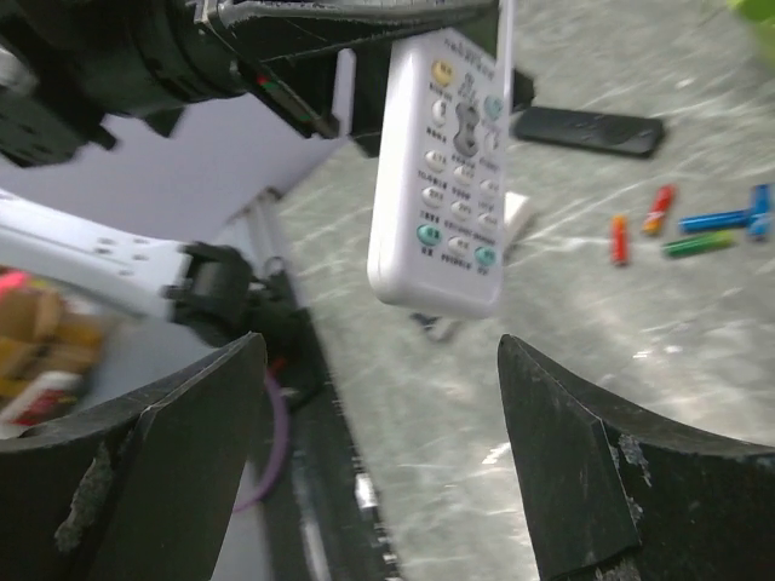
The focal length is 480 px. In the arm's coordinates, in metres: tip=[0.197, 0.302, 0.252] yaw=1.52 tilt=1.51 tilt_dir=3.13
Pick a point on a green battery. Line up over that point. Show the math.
Green battery: pixel (715, 241)
Where the gripper would land: (582, 496)
Error right in the picture ≈ 0.131 m
Error up in the picture ≈ 0.156 m
Picture right, in the arm's axes = (cos(yaw), sin(yaw)) = (cos(1.52), sin(1.52)) = (0.051, 0.999)
Picture up, in the arm's axes = (-sin(yaw), cos(yaw)) = (-0.999, 0.051)
Move = error right × picture right + error up × picture up = 0.131 × (0.051, 0.999) + 0.156 × (-0.999, 0.051) = (-0.149, 0.139) m
Goal = tip + move = (0.197, 0.302) + (-0.149, 0.139) = (0.048, 0.441) m
Distance to move = √((-0.149)² + 0.139²) = 0.204 m
Lined up to begin with (within 0.02 m)? 0.204 ≥ 0.02, so no
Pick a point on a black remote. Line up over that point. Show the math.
Black remote: pixel (583, 130)
Where the gripper would land: (582, 496)
Error right in the picture ≈ 0.075 m
Error up in the picture ≈ 0.316 m
Picture right, in the arm's axes = (cos(yaw), sin(yaw)) = (cos(1.52), sin(1.52)) = (0.051, 0.999)
Picture up, in the arm's axes = (-sin(yaw), cos(yaw)) = (-0.999, 0.051)
Move = error right × picture right + error up × picture up = 0.075 × (0.051, 0.999) + 0.316 × (-0.999, 0.051) = (-0.312, 0.091) m
Goal = tip + move = (0.197, 0.302) + (-0.312, 0.091) = (-0.115, 0.393) m
Distance to move = √((-0.312)² + 0.091²) = 0.325 m
Lined up to begin with (within 0.02 m)? 0.325 ≥ 0.02, so no
